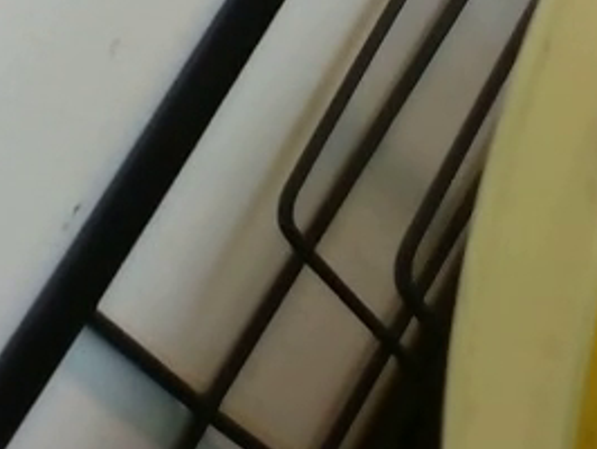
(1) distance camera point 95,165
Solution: 22.6 cm
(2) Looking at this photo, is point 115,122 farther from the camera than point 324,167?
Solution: No
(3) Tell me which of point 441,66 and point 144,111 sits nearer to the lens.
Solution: Point 144,111
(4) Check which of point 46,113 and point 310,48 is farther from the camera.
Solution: Point 310,48
